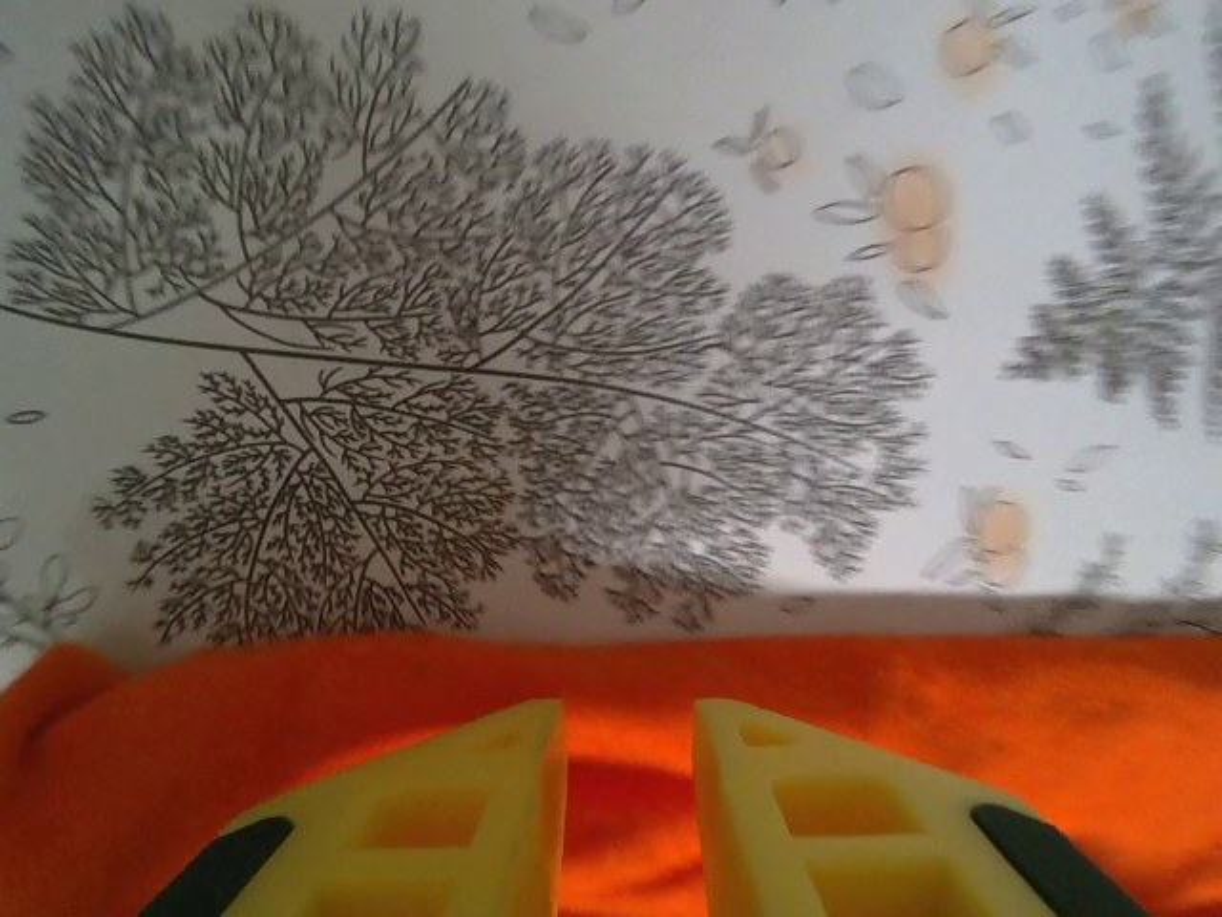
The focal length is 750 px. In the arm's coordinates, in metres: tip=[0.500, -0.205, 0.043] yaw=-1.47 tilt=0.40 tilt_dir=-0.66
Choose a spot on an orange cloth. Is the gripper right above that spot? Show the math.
Orange cloth: pixel (125, 768)
Where the gripper would land: (601, 681)
Error right in the picture ≈ -0.062 m
Error up in the picture ≈ -0.003 m
Picture right, in the arm's axes = (cos(yaw), sin(yaw)) = (cos(-1.47), sin(-1.47)) = (0.101, -0.995)
Picture up, in the arm's axes = (-sin(yaw), cos(yaw)) = (0.995, 0.101)
Move = error right × picture right + error up × picture up = -0.062 × (0.101, -0.995) + (-0.003) × (0.995, 0.101) = (-0.009, 0.061) m
Goal = tip + move = (0.500, -0.205) + (-0.009, 0.061) = (0.491, -0.144) m
Length of the move = √((-0.009)² + 0.061²) = 0.062 m
Lined up (within 0.02 m)? 0.062 ≥ 0.02, so no
